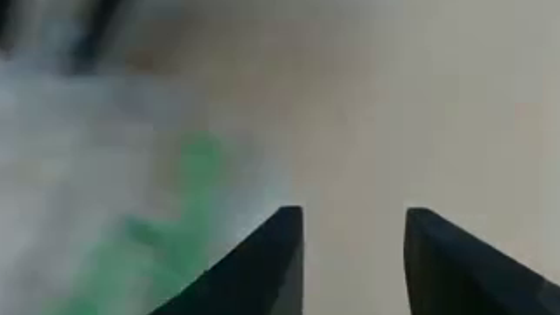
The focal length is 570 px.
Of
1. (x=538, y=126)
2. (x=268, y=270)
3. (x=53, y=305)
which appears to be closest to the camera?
(x=268, y=270)

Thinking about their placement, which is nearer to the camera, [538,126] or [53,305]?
[53,305]

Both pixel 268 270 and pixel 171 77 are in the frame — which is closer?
pixel 268 270

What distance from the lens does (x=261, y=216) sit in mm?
181

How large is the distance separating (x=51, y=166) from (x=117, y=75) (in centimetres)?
3.8

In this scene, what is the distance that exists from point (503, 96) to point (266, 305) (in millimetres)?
158

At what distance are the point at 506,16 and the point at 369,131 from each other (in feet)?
0.24

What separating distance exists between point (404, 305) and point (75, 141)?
0.387 feet

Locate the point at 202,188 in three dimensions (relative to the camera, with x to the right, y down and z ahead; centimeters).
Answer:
(-2.5, 1.0, 18.4)

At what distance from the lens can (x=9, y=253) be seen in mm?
174

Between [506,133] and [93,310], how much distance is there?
0.482ft

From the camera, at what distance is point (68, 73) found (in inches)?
7.74

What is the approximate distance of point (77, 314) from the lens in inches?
6.65

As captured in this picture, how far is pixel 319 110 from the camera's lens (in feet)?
0.64

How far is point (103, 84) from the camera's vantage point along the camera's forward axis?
0.641ft

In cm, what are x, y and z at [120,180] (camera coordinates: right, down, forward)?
(-5.1, 0.7, 18.4)

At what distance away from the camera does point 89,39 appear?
0.582ft

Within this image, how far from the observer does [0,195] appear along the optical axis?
18.1cm

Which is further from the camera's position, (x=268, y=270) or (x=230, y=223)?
(x=230, y=223)

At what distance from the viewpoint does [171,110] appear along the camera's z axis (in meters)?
0.19

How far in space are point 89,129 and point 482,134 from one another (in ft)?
0.44

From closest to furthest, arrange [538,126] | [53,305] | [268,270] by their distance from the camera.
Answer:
[268,270] < [53,305] < [538,126]

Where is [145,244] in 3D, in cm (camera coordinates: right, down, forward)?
(-4.2, 2.7, 17.7)
